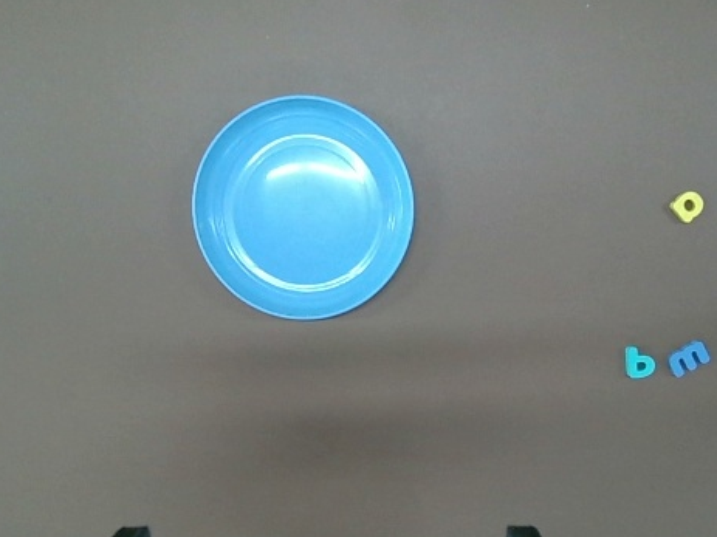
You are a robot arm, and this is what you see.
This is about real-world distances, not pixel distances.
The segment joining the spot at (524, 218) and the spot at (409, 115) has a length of 14.3 centimeters.
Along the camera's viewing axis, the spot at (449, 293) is 56.9 centimeters out.
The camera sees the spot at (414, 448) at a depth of 58.2 centimeters.
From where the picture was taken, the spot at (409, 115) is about 55.6 centimeters away.
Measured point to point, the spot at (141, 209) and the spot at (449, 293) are 29.9 centimeters apart.
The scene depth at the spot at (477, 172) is 56.0 centimeters.
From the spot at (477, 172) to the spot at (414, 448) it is 27.2 centimeters.
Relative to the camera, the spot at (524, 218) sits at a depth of 56.3 centimeters.
